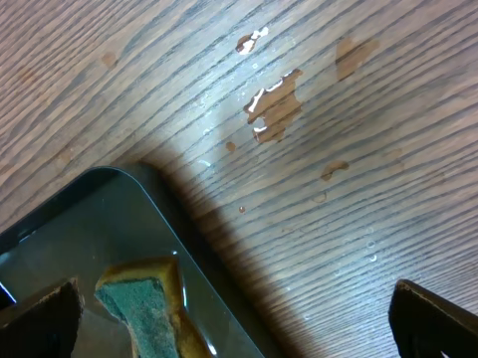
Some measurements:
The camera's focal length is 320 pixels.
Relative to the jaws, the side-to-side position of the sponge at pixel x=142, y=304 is 0.06 m to the left.
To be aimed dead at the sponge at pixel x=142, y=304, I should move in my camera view down.
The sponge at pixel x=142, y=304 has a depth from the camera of 0.21 m.
